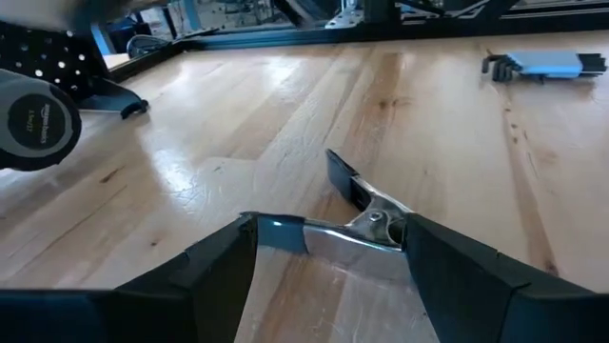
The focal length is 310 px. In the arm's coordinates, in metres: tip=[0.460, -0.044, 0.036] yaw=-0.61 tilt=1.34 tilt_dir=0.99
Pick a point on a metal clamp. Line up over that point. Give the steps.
Metal clamp: pixel (365, 211)
Spot straight below the gripper: (342, 300)
Offset right in the image ≈ 0.016 m
Offset up in the image ≈ 0.029 m
Image right, in the arm's axes = (cos(yaw), sin(yaw)) = (cos(-0.61), sin(-0.61)) = (0.820, -0.573)
Image up, in the arm's axes = (-sin(yaw), cos(yaw)) = (0.573, 0.820)
Move = offset right · image right + offset up · image up = 0.016 · (0.820, -0.573) + 0.029 · (0.573, 0.820) = (0.030, 0.015) m
Goal = tip + move = (0.460, -0.044) + (0.030, 0.015) = (0.490, -0.029) m
Length of the move = √(0.030² + 0.015²) = 0.034 m
Lined up before moving (within 0.02 m)? 0.034 ≥ 0.02, so no
